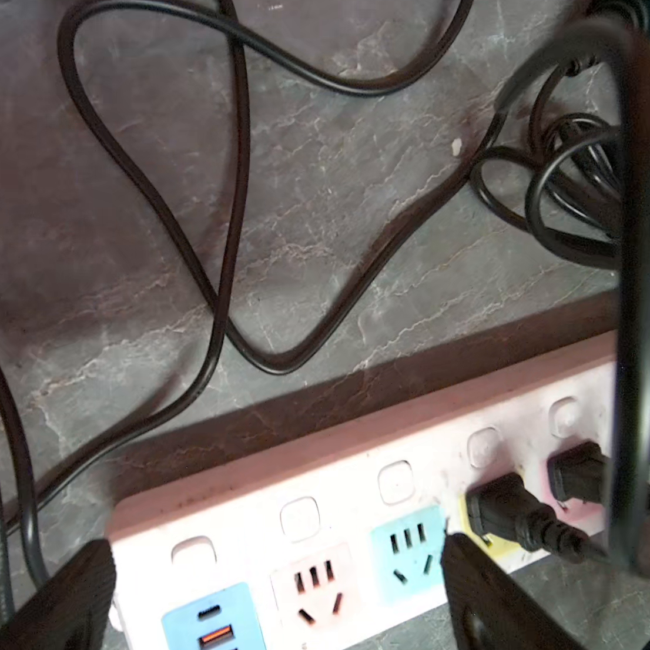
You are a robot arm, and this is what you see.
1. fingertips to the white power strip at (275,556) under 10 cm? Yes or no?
yes
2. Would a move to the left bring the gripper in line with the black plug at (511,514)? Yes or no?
no
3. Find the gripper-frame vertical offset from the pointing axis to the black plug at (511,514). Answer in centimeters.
4.2 cm down
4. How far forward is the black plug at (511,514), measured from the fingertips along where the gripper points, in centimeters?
4.6 cm
